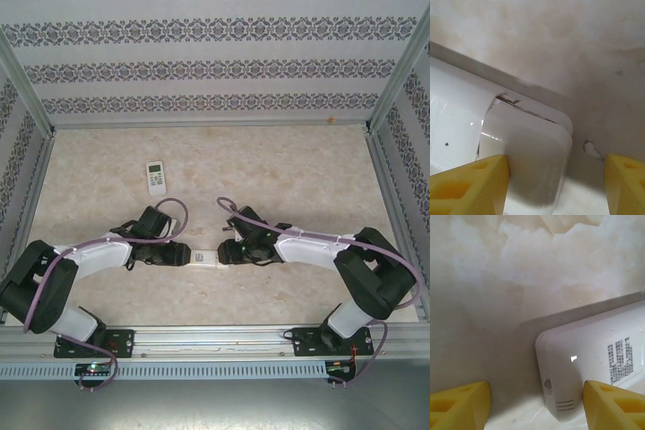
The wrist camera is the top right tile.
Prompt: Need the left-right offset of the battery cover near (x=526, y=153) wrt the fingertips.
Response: Left 0.5 inches.

